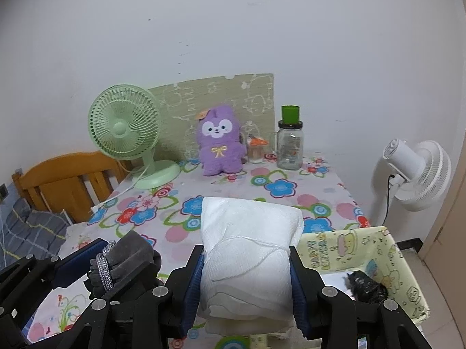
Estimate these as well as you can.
### Does the purple plush toy have a width larger than 0.22 m?
no

### Next: the white cloth or the purple plush toy, which is closer to the camera?
white cloth

### Depth to the white fan at pixel (424, 168), please. Report lengths in m. Roughly is fine. Just the number.
0.54

### I'm wondering how far the purple plush toy at pixel (218, 130) is from the white cloth at pixel (247, 236). Report lengths in m. Roughly is fine. Just the number.
0.54

